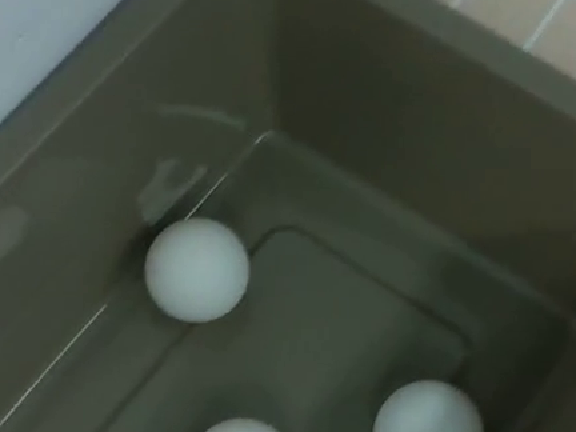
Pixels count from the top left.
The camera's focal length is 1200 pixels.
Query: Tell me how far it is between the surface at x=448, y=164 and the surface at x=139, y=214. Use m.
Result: 0.12 m
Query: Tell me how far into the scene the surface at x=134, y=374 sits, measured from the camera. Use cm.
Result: 47 cm
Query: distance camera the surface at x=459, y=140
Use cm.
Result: 46 cm
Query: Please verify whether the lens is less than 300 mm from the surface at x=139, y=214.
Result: no
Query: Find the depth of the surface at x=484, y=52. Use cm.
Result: 43 cm
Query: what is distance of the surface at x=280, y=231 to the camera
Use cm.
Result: 50 cm
